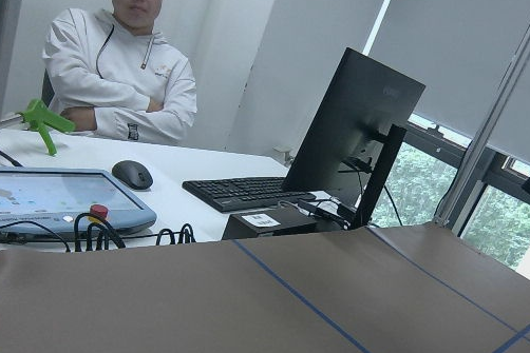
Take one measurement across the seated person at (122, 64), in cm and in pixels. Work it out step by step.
True span ≈ 45.1 cm
Endpoints: (51, 84), (178, 50)
Apparent span = √((178 - 51)² + (84 - 50)²) = 131 px
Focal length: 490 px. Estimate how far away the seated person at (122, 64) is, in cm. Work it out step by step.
Distance = focal length · true span / apparent span = 490 · 45.1 / 131 = 168.7 cm
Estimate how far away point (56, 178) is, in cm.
93.0
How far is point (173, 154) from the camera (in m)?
1.419
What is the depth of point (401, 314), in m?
0.798
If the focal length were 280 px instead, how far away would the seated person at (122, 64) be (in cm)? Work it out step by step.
Distance = focal length · true span / apparent span = 280 · 45.1 / 131 = 96.4 cm
